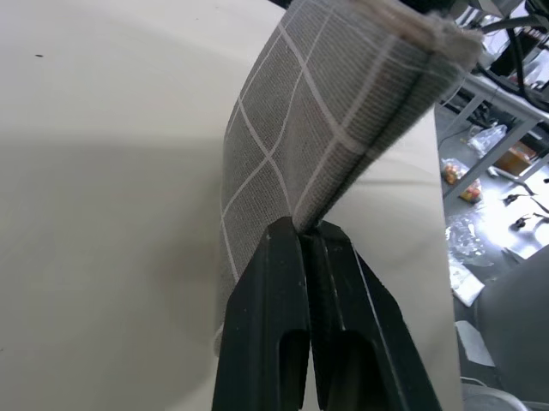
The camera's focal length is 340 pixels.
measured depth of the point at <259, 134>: 5 in
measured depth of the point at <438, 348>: 8 in
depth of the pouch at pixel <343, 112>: 3 in
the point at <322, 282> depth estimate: 3 in
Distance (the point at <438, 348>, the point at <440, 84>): 7 in
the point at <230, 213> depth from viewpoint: 5 in
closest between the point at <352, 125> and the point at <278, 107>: the point at <352, 125>
